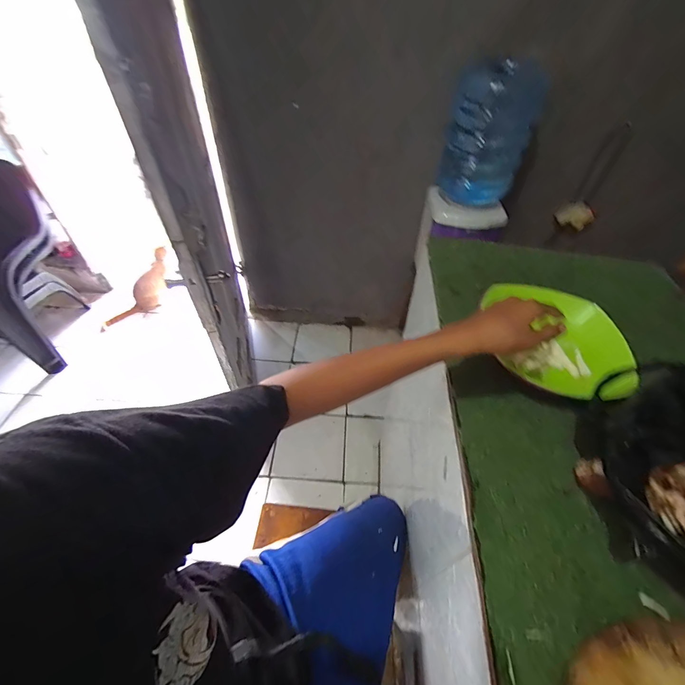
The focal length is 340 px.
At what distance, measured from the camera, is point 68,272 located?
227.0cm

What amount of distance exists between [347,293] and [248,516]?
4.025ft

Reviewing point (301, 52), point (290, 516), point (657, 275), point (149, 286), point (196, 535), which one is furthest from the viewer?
point (149, 286)

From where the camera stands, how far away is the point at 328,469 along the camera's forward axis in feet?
4.81

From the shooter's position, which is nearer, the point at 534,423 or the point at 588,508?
the point at 588,508

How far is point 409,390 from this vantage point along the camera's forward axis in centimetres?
157.3

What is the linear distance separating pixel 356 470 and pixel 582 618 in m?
1.19

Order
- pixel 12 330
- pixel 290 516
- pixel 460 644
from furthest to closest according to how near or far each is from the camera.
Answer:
pixel 12 330 > pixel 290 516 > pixel 460 644

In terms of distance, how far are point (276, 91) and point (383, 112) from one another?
41.9 centimetres

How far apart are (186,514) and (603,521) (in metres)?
0.44

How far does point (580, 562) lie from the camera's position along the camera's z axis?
1.145ft

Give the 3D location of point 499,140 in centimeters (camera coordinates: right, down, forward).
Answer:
(51.3, -66.1, 110.9)

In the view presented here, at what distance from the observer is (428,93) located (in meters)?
1.24

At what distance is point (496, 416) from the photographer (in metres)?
0.47

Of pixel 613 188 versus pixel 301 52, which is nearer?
pixel 301 52

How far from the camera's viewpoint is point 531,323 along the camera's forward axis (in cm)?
39.8

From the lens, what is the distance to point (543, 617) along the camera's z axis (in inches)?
12.35

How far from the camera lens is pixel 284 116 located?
138.0 cm

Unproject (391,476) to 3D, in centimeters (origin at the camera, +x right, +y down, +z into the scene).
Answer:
(20.5, 55.8, 141.3)

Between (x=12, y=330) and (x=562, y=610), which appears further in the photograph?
(x=12, y=330)

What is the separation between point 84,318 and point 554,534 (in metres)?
2.69

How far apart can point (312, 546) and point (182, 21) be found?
1821 mm

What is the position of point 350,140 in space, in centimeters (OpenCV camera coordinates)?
(3.7, -90.2, 151.5)
